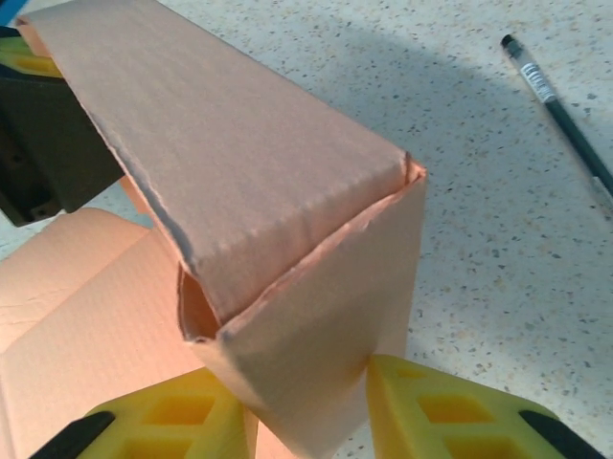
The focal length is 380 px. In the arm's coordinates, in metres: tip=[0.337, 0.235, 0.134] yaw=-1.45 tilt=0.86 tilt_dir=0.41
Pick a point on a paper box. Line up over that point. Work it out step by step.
Paper box: at (285, 209)
Spot straight below the gripper: (313, 372)
Error right in the picture ≈ 0.013 m (as if seen from straight overhead; perspective puts the point's pixel left of the landing spot)
Error up in the picture ≈ 0.021 m
Picture right, in the arm's axes = (cos(yaw), sin(yaw)) = (cos(-1.45), sin(-1.45)) = (0.121, -0.993)
Picture up, in the arm's axes = (-sin(yaw), cos(yaw)) = (0.993, 0.121)
Move = error right × picture right + error up × picture up = 0.013 × (0.121, -0.993) + 0.021 × (0.993, 0.121) = (0.022, -0.010) m
Target = tip + move = (0.337, 0.235) + (0.022, -0.010) = (0.359, 0.225) m
Distance to move = √(0.022² + (-0.010)²) = 0.024 m
Lined up before moving (within 0.02 m)? 0.024 ≥ 0.02, so no
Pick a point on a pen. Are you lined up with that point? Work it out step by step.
Pen: at (518, 54)
Spot straight below the gripper: (313, 372)
Error right in the picture ≈ 0.097 m
Error up in the picture ≈ 0.180 m
Picture right, in the arm's axes = (cos(yaw), sin(yaw)) = (cos(-1.45), sin(-1.45)) = (0.121, -0.993)
Picture up, in the arm's axes = (-sin(yaw), cos(yaw)) = (0.993, 0.121)
Move = error right × picture right + error up × picture up = 0.097 × (0.121, -0.993) + 0.180 × (0.993, 0.121) = (0.190, -0.075) m
Target = tip + move = (0.337, 0.235) + (0.190, -0.075) = (0.527, 0.160) m
Distance to move = √(0.190² + (-0.075)²) = 0.204 m
Lined up (within 0.02 m)? 0.204 ≥ 0.02, so no
